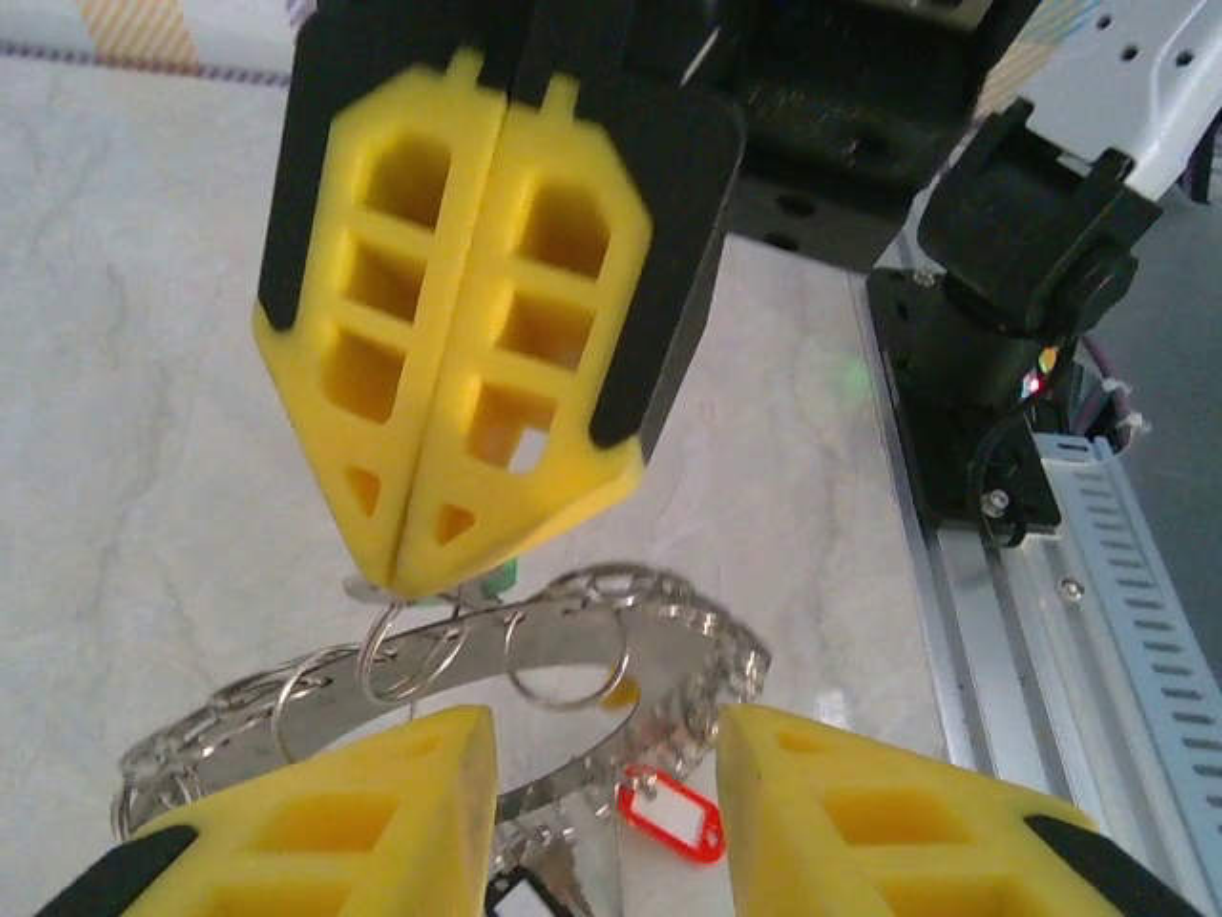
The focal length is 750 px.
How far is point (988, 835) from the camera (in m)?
0.06
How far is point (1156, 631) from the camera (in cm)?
34.3
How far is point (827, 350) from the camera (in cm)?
44.8
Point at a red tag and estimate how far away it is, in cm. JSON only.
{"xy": [671, 816], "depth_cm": 27.5}
